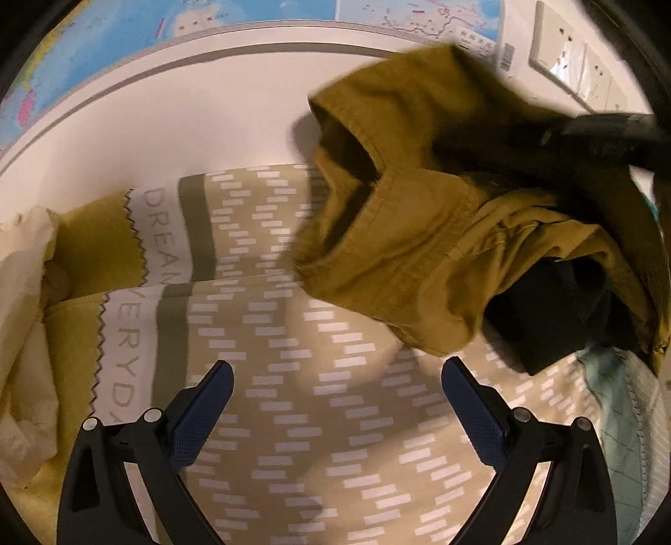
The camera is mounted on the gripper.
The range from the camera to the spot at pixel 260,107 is 0.171 metres.
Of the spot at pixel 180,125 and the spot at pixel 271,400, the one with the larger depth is the spot at pixel 180,125.
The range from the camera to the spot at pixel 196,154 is 0.189 metres.
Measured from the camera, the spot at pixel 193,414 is 0.069 metres away.
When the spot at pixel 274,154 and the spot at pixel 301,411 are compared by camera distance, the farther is the spot at pixel 274,154.
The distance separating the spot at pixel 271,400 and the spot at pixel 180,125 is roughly 0.232 metres.
